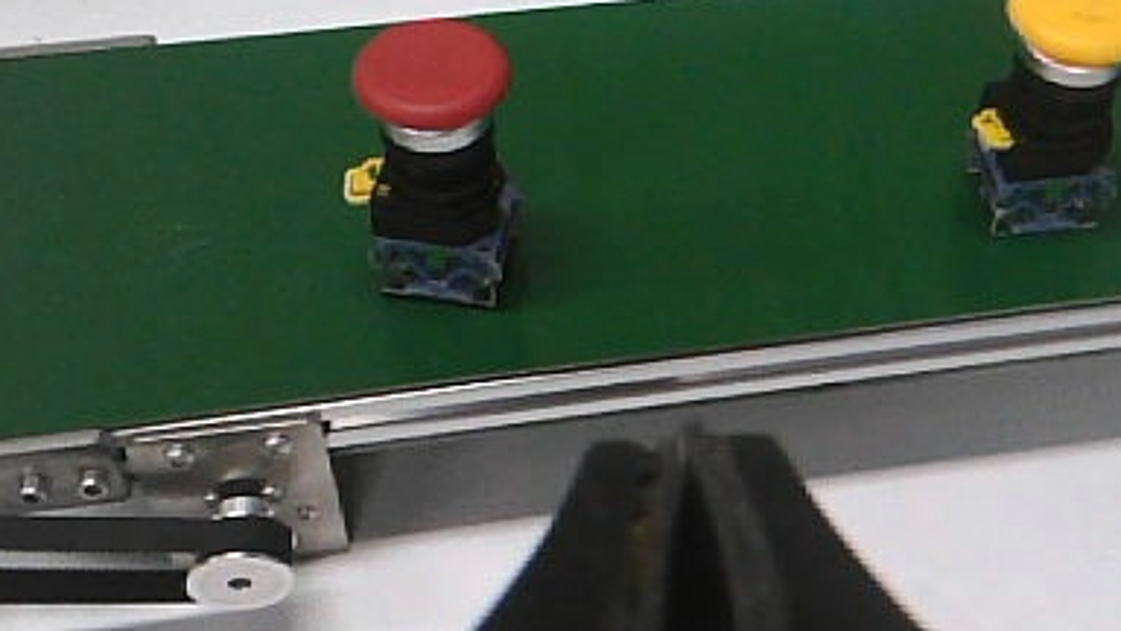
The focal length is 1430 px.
Input: Which direction, left or right from the camera's perspective, does the red button at [433, 77] travel if someone pushes it directly toward the round yellow button at [1084, 13]?
a) right
b) left
Output: a)
Input: If you stood opposite the camera facing the lens, which side is the round yellow button at [1084, 13] on, left or right?
a) left
b) right
Output: a)
